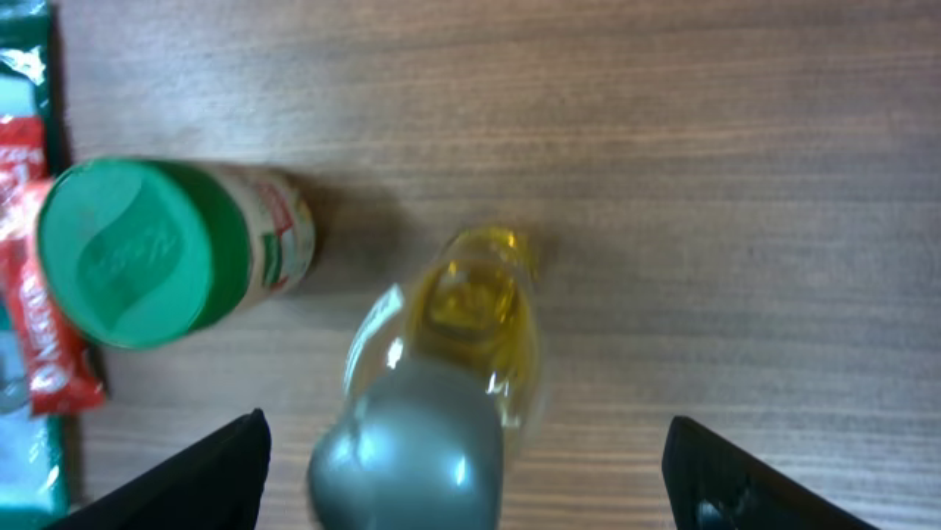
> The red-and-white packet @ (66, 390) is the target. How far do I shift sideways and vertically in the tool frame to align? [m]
Left: 0.214 m and down: 0.096 m.
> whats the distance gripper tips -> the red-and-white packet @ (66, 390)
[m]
Approximately 0.267 m.
